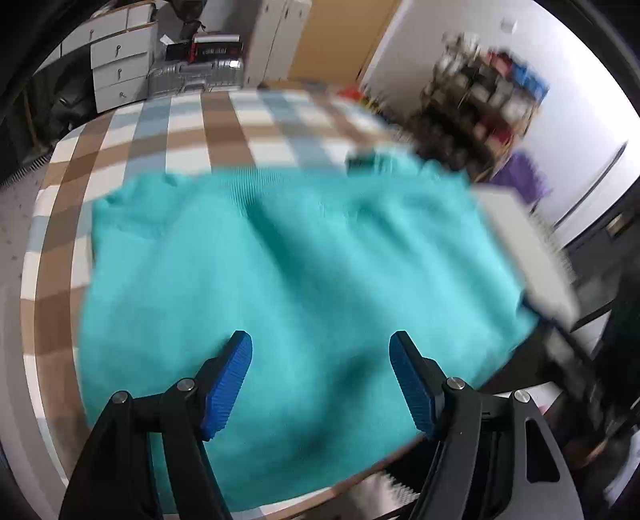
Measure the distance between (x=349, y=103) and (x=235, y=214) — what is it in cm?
57.3

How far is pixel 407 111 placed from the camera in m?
1.60

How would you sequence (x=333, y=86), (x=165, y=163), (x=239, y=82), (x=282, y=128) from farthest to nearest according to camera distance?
(x=333, y=86)
(x=239, y=82)
(x=282, y=128)
(x=165, y=163)

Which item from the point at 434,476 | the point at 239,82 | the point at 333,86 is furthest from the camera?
the point at 333,86

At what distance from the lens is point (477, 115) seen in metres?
0.97

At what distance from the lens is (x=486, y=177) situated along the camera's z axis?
3.659 feet

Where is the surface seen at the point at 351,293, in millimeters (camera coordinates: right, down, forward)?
(23, 10, 166)

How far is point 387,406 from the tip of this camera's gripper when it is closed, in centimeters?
6.2

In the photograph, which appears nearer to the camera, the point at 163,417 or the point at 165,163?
the point at 163,417

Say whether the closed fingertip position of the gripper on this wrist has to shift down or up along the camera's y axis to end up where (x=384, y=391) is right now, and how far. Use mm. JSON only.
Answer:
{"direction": "down", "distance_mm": 35}

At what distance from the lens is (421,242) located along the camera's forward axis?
19.2 cm

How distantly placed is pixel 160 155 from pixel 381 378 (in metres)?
0.37

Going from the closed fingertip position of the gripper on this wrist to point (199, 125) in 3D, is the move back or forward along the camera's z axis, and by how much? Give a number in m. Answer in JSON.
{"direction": "forward", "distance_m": 0.192}

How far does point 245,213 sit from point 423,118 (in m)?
1.72

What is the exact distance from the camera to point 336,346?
0.489ft

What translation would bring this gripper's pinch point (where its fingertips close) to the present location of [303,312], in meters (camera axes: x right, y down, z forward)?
(-0.008, -0.013, 0.027)

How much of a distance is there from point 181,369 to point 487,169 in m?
1.60

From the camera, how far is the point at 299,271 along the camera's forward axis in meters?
0.17

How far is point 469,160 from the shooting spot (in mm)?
1173

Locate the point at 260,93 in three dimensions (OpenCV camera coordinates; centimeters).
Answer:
(-12.6, -40.7, 43.1)

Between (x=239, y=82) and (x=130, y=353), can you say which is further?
(x=239, y=82)

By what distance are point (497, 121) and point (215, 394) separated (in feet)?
5.08

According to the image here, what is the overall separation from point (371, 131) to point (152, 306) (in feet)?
1.73

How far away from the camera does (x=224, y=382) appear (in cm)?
8.6

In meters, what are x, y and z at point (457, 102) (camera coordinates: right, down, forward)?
(0.827, -1.038, 1.037)

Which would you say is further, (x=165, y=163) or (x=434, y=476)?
(x=165, y=163)

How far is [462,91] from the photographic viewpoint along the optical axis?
971 mm
